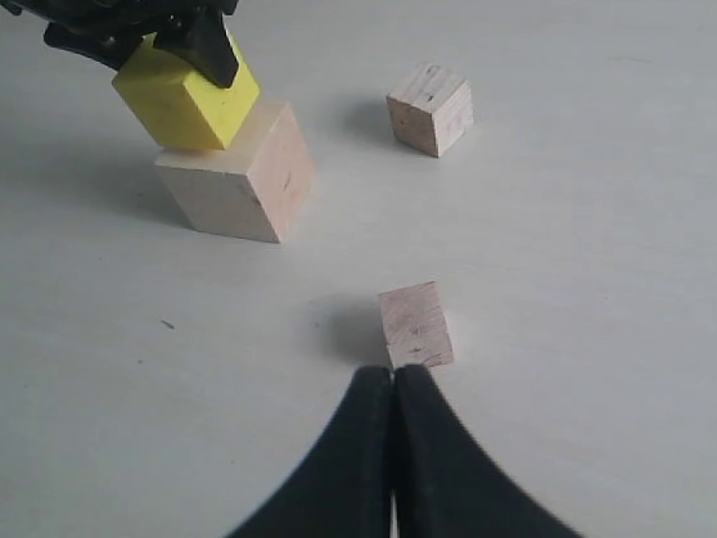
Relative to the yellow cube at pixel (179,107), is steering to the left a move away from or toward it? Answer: toward
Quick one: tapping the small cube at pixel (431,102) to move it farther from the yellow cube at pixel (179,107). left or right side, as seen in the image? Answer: left
